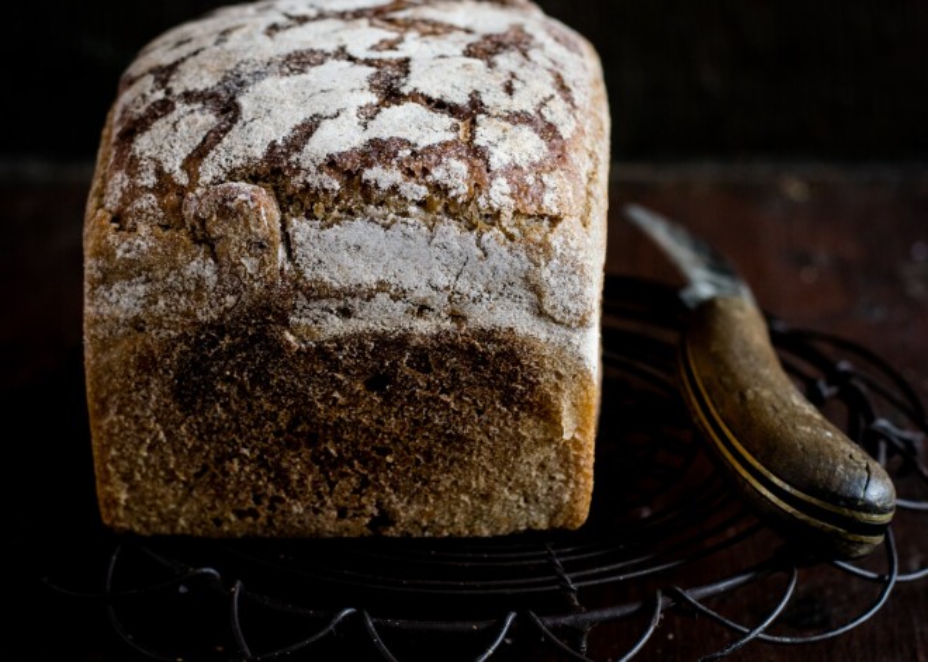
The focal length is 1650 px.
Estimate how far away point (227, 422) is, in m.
0.410
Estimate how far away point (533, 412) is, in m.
0.412
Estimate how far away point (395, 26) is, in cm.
44.0
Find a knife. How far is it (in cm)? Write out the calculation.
Location: (767, 411)
Opposite edges: (637, 205), (856, 557)
Apparent span = √((856 - 637)² + (557 - 205)²) = 415 px
True span ≈ 10.5 cm
Depth = focal length · true span / apparent span = 1650 · 10.5 / 415 = 41.7 cm
